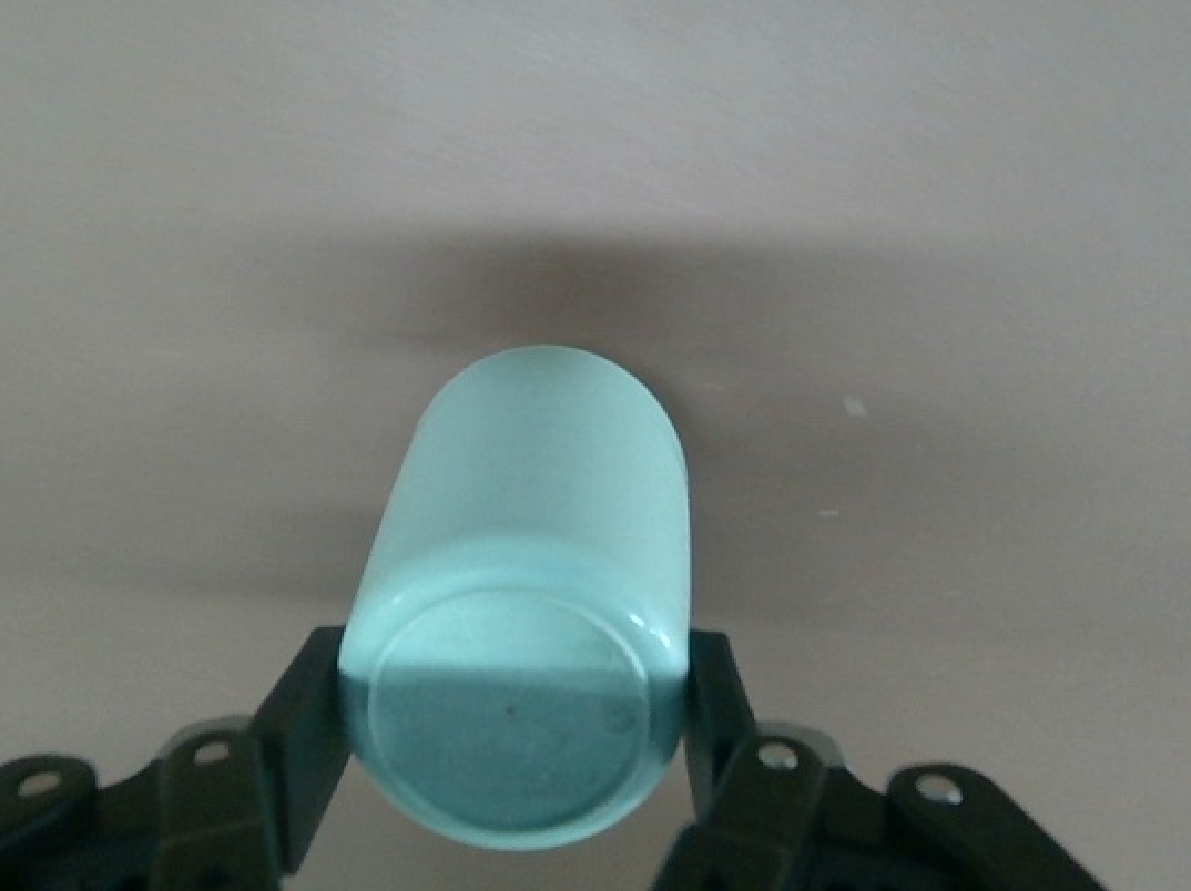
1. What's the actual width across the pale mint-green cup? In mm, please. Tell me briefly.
Best guess: 53 millimeters.
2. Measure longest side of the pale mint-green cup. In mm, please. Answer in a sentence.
I'd put the pale mint-green cup at 103 millimeters.
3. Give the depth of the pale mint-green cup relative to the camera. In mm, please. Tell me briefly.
Close to 128 millimeters.
